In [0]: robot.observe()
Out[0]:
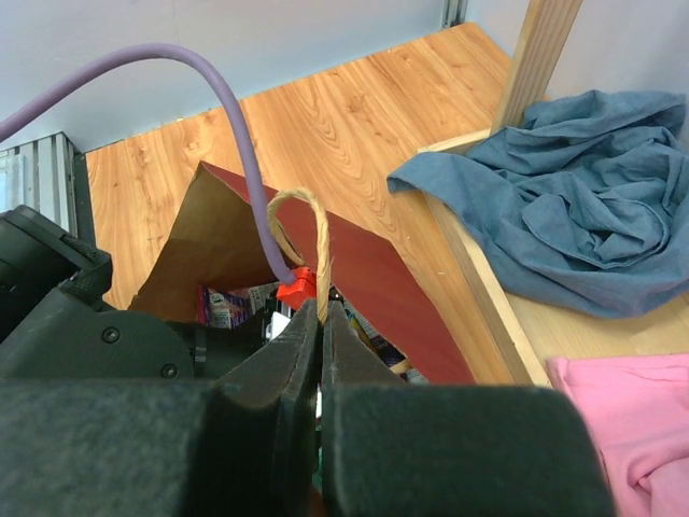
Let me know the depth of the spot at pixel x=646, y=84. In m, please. around 0.49 metres
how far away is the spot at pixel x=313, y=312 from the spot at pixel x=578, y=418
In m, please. around 0.10 metres
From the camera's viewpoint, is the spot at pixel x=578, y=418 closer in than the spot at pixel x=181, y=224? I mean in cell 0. yep
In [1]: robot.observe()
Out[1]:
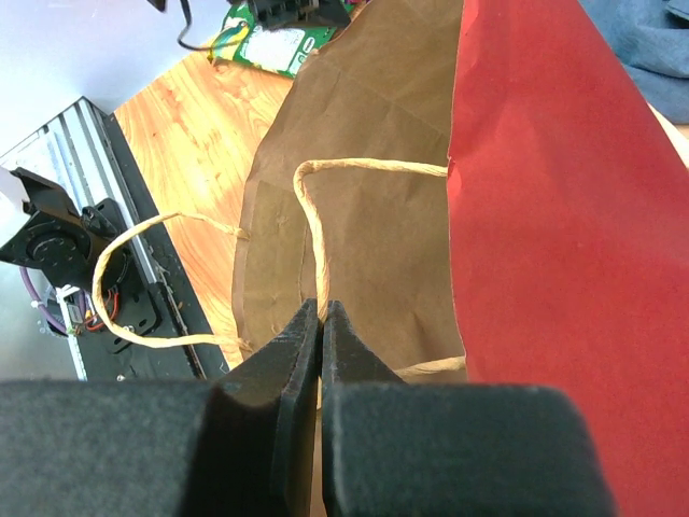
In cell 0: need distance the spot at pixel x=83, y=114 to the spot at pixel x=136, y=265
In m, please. around 0.32 metres
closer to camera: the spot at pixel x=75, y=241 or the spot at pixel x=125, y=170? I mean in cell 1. the spot at pixel x=75, y=241
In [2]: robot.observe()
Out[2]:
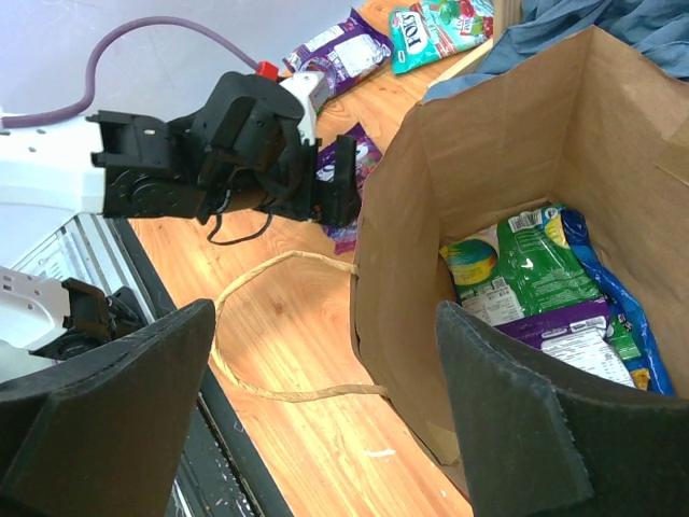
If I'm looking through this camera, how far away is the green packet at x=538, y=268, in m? around 0.41 metres
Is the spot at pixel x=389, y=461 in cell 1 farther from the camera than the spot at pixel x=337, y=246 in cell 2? nope
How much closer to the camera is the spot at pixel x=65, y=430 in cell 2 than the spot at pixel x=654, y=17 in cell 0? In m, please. 0.38 metres
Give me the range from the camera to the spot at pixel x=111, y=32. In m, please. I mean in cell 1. around 0.59 metres
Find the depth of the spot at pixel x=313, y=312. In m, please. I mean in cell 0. around 0.13 metres
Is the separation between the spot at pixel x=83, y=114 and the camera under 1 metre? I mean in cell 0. yep
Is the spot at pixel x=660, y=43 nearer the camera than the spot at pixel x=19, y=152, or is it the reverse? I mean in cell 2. the spot at pixel x=19, y=152
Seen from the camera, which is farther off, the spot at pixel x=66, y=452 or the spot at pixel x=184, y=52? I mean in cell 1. the spot at pixel x=184, y=52
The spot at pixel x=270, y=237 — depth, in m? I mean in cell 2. around 0.59 metres
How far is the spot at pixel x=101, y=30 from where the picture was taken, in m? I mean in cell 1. around 0.58 metres
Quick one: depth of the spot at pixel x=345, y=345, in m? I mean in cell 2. around 0.49 metres
